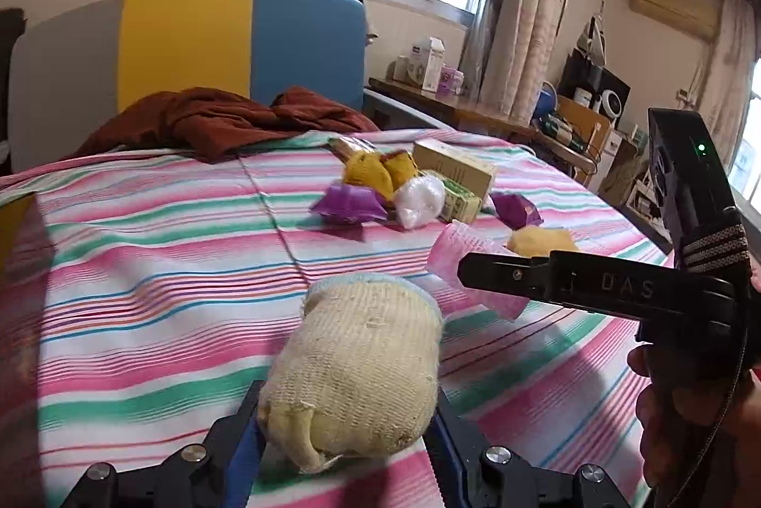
Operator: Please work out how wide the rolled cream sock is. No need to be exact.
Robot: About 5 centimetres
Operator: Tell me the distance from the camera to the pink roller. No need to be exact.
Robot: About 18 centimetres
Operator: Identify the one closer to the camera: the striped bedsheet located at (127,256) or the rolled cream sock.
Robot: The rolled cream sock
